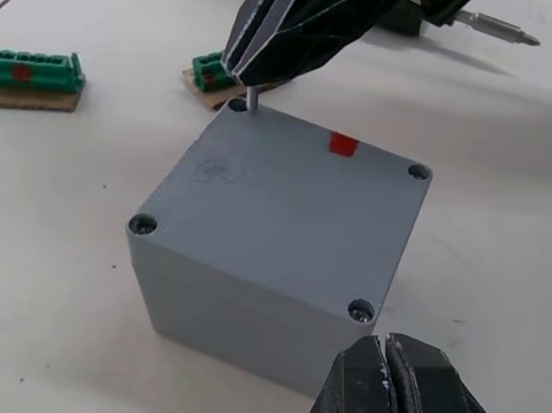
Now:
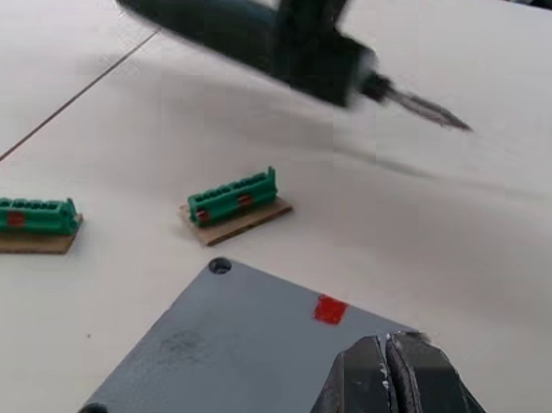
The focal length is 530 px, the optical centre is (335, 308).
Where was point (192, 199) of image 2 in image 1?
[197, 60]
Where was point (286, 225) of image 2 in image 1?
[288, 94]
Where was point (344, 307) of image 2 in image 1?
[356, 143]
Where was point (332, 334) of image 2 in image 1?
[345, 169]
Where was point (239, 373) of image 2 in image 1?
[269, 193]
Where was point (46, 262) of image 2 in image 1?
[53, 119]
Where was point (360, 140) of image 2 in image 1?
hidden
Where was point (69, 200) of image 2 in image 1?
[74, 55]
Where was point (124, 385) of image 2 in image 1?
[168, 199]
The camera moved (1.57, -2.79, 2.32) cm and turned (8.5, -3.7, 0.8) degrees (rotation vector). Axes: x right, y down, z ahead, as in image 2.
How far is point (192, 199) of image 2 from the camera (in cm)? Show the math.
In image 1: (197, 60)
Lens distortion: small
Without the rotation = (197, 60) rotated by (-8.5, 3.7, -0.8) degrees = (237, 155)
Shift in x = 237 − 192 = 45 px
Pixels from centre = 237 − 335 = -98 px
Depth = (focal length × move right − pixels from centre × move ahead) ÷ shift = (530 × 1.57 − (-98) × 2.32) ÷ 45 = (832.1 − (-227.36)) ÷ 45 = 1059.46 ÷ 45 = 23.5 cm
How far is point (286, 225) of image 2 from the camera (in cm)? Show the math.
In image 1: (288, 94)
Lens distortion: small
Without the rotation = (288, 94) rotated by (-8.5, 3.7, -0.8) degrees = (321, 182)
Shift in y = 182 − 225 = -43 px
Pixels from centre = 182 − 308 = -126 px
Depth = (focal length × move down − pixels from centre × move ahead) ÷ shift = (530 × (-2.79) − (-126) × 2.32) ÷ (-43) = (-1478.7 − (-292.32)) ÷ (-43) = -1186.38 ÷ (-43) = 27.6 cm
